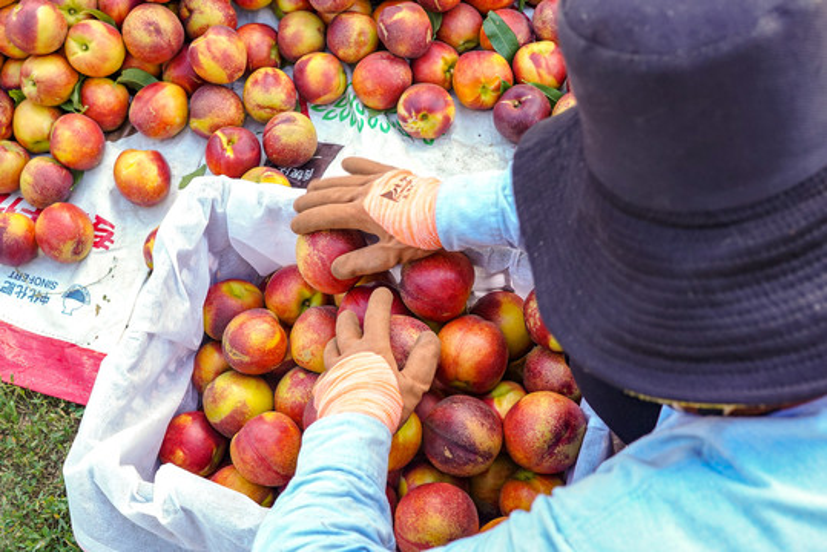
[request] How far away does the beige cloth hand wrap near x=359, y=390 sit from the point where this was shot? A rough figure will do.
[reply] Seen from the camera, the beige cloth hand wrap near x=359, y=390 lies at a depth of 1032 mm.
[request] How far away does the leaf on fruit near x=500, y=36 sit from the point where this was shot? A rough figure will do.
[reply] Seen from the camera, the leaf on fruit near x=500, y=36 lies at a depth of 1512 mm.
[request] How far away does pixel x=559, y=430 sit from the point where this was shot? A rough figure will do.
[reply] Seen from the camera, pixel x=559, y=430 lies at a depth of 1140 mm.
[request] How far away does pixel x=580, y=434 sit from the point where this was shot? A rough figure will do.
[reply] Seen from the camera, pixel x=580, y=434 lies at a depth of 1161 mm.
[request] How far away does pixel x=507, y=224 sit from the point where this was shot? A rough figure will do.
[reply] Seen from the camera, pixel x=507, y=224 lies at a depth of 1129 mm.
